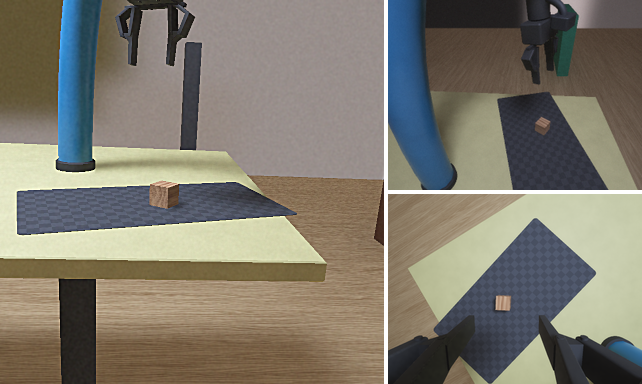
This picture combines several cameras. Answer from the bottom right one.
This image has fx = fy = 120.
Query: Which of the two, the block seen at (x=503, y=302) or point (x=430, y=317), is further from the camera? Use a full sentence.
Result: Between the block seen at (x=503, y=302) and point (x=430, y=317), the greater distance from the camera belongs to point (x=430, y=317).
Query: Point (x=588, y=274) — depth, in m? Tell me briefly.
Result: The z-distance from the camera to point (x=588, y=274) is 0.354 m.
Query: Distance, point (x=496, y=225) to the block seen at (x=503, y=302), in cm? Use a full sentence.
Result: As the crow flies, point (x=496, y=225) to the block seen at (x=503, y=302) is 23.0 cm.
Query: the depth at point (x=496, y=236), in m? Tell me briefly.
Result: The distance between the lens and point (x=496, y=236) is 0.366 m.
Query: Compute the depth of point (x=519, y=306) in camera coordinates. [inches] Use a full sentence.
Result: From where the picture was taken, point (x=519, y=306) is about 14.3 in away.
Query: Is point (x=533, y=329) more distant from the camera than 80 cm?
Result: No
